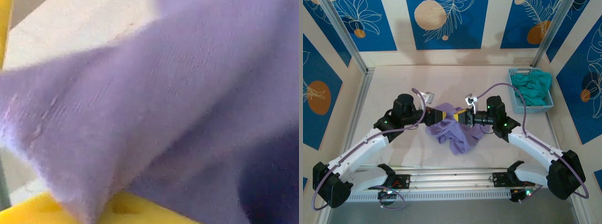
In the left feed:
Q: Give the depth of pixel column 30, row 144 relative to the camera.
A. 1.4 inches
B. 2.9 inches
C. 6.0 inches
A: B
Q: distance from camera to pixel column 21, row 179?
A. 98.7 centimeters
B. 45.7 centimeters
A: B
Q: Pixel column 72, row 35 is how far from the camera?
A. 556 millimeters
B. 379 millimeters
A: A
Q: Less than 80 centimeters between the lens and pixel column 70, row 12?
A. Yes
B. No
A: A
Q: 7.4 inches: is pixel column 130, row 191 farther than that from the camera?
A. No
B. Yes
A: A
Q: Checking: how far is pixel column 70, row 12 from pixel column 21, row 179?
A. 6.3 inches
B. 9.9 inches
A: B
